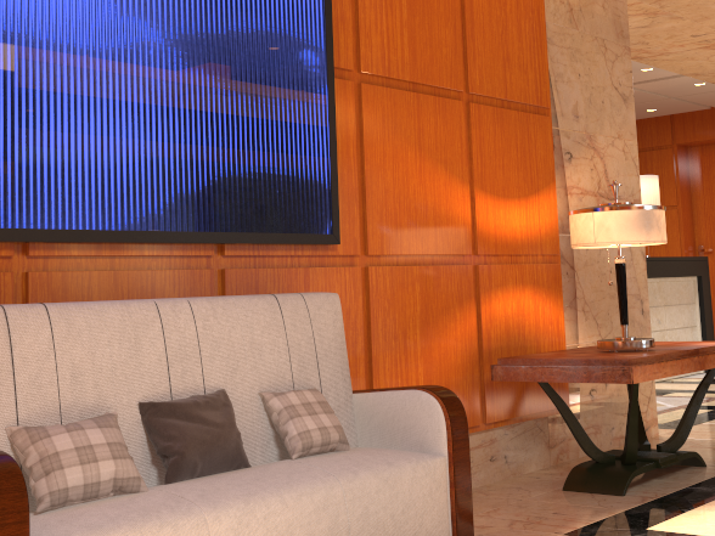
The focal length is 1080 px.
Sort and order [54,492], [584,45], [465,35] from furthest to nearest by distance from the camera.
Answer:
[584,45] > [465,35] > [54,492]

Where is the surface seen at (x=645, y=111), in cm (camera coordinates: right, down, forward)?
(342, -185, 1255)

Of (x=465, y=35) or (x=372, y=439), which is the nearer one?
(x=372, y=439)

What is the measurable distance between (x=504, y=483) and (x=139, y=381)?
243 centimetres

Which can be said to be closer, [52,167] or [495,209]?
[52,167]

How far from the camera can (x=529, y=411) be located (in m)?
5.48

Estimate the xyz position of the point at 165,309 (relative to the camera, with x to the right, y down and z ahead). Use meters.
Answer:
(-0.61, 0.13, 3.52)

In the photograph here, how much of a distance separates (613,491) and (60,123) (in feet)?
9.42

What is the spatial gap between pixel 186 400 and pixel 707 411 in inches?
205

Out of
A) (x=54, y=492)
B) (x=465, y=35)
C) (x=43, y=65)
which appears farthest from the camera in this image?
(x=465, y=35)

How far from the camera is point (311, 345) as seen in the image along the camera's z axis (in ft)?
12.9

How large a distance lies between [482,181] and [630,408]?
129 centimetres

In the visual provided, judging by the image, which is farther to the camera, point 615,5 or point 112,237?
point 615,5

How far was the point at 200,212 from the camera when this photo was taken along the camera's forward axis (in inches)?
153

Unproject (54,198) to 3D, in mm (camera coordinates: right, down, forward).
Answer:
(-960, -223, 3462)

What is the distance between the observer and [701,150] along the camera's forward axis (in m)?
14.0

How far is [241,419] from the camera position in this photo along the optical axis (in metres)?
3.64

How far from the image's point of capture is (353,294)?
4.55 meters

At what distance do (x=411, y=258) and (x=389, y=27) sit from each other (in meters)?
1.05

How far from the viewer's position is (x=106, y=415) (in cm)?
321

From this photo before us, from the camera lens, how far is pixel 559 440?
5.76 meters

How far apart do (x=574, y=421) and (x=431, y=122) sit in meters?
1.54

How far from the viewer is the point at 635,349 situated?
16.9ft
